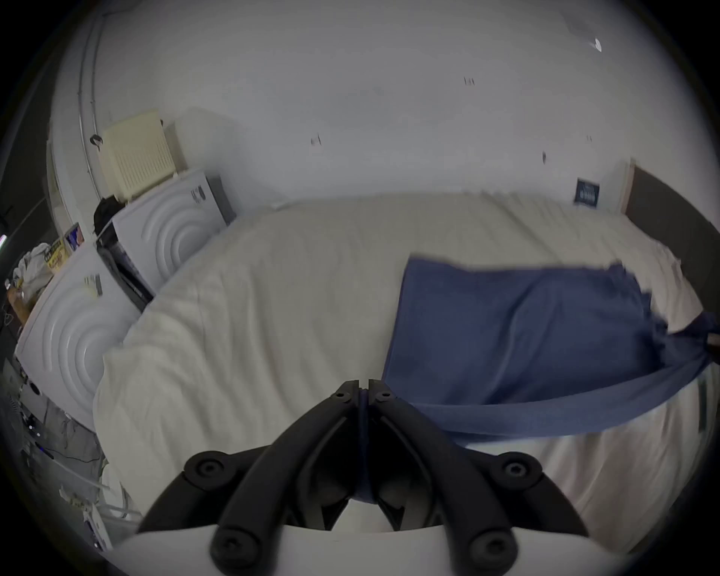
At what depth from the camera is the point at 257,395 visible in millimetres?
245

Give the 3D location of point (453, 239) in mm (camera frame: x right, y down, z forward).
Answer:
(212, -112, 450)

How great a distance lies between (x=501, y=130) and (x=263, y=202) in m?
1.19

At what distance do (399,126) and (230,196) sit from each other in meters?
0.99

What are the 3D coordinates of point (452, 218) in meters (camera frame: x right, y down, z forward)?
(0.253, -0.193, 0.532)

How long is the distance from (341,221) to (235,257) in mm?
331

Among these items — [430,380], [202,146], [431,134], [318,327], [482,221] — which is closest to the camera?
[430,380]

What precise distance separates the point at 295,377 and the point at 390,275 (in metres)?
0.24

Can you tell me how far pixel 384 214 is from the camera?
602mm

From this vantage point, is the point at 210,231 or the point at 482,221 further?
the point at 210,231

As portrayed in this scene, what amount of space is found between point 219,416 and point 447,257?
18.84 inches

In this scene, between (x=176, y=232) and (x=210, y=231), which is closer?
(x=176, y=232)

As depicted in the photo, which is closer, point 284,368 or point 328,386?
point 328,386

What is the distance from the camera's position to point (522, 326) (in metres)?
0.22

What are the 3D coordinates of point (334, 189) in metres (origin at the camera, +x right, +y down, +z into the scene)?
(-0.120, -0.458, 0.912)

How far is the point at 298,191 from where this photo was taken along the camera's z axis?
949 millimetres

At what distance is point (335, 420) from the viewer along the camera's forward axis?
0.07 metres

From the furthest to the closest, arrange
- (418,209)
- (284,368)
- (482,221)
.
(418,209), (482,221), (284,368)

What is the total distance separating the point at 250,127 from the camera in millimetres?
745

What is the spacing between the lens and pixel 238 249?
23.38 inches

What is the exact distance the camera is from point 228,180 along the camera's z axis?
37.59 inches

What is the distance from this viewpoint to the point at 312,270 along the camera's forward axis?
43.8 cm

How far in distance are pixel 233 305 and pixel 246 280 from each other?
78 mm
